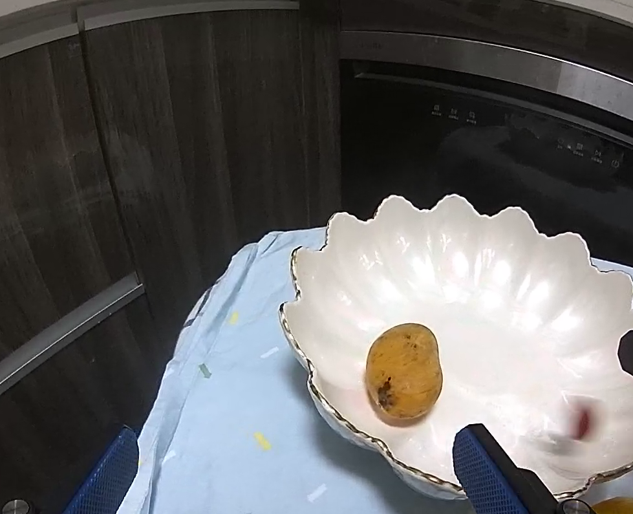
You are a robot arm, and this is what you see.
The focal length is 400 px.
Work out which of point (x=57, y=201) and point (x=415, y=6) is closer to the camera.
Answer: point (x=57, y=201)
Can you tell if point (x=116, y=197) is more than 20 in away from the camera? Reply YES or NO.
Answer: NO
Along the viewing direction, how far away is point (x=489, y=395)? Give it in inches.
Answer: 9.6
